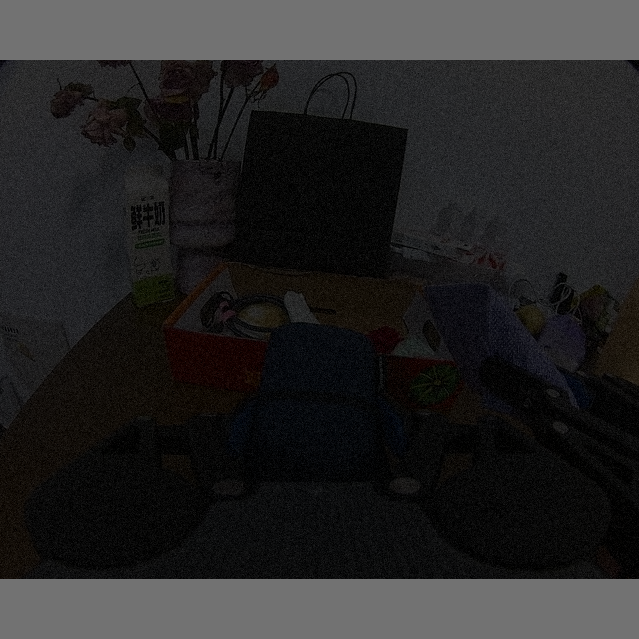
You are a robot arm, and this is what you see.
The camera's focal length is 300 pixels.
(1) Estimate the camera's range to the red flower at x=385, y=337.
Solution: ~387 mm
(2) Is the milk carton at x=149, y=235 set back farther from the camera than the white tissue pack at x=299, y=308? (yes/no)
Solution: Yes
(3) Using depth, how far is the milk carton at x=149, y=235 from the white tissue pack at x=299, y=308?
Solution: ~281 mm
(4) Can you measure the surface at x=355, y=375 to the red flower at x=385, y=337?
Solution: ~246 mm
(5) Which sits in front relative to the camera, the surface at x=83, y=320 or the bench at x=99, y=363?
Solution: The bench at x=99, y=363
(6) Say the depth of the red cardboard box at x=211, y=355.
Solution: ~282 mm
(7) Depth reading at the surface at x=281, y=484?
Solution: ~60 mm
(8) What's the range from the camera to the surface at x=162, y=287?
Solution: ~459 mm
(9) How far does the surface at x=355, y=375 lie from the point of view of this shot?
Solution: ~151 mm
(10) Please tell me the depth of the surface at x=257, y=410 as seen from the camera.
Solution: ~133 mm
